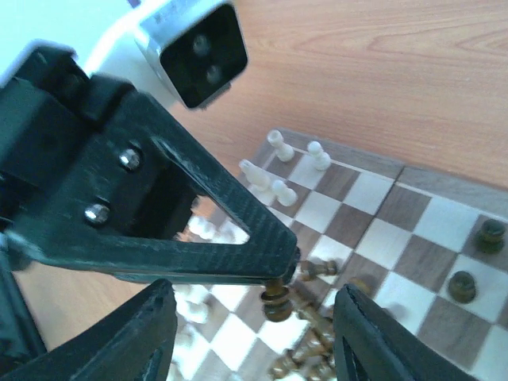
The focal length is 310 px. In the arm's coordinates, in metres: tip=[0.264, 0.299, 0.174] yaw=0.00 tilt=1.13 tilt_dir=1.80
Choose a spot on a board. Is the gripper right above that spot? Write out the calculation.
Board: at (398, 224)
Spot straight below the gripper: (274, 303)
Offset right in the picture ≈ 0.044 m
Offset up in the picture ≈ 0.078 m
Picture right, in the arm's axes = (cos(yaw), sin(yaw)) = (cos(0.00), sin(0.00)) = (1.000, 0.000)
Picture up, in the arm's axes = (-sin(yaw), cos(yaw)) = (0.000, 1.000)
Move = offset right · picture right + offset up · picture up = 0.044 · (1.000, 0.000) + 0.078 · (0.000, 1.000) = (0.044, 0.078) m
Target = tip + move = (0.264, 0.299) + (0.044, 0.078) = (0.308, 0.377) m
Length of the move = √(0.044² + 0.078²) = 0.090 m
Lined up (within 0.02 m)? 0.090 ≥ 0.02, so no
